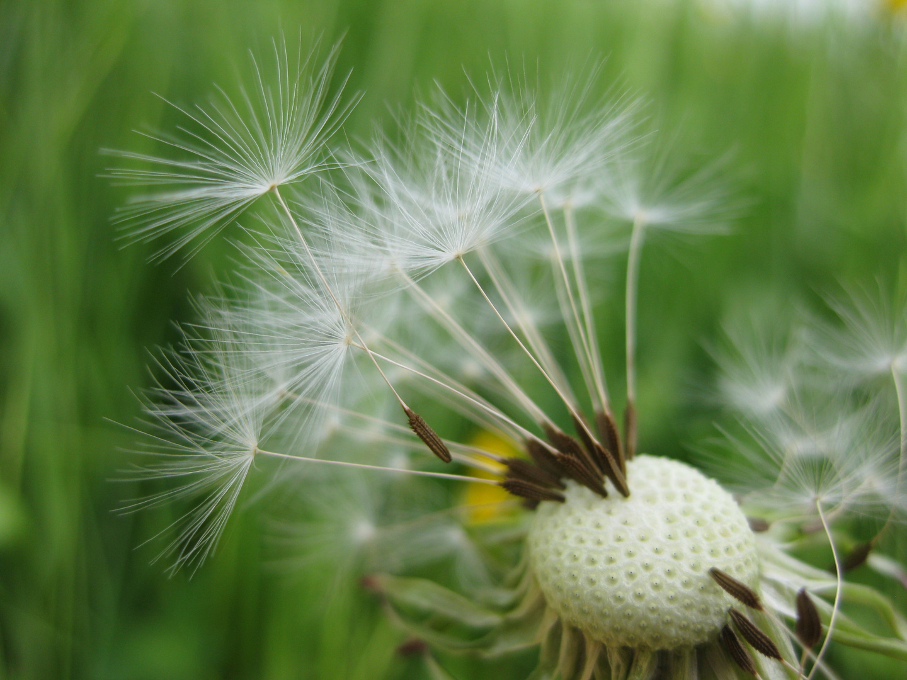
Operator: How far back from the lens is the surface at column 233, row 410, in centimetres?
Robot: 4cm, roughly.
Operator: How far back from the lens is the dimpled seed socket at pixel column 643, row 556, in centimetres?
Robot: 4cm, roughly.
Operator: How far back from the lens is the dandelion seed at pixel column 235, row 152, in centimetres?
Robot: 5cm, roughly.
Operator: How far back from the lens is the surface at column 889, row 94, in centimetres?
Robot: 6cm, roughly.
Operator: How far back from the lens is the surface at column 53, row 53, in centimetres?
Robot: 5cm, roughly.
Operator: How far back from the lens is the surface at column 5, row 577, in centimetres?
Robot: 5cm, roughly.
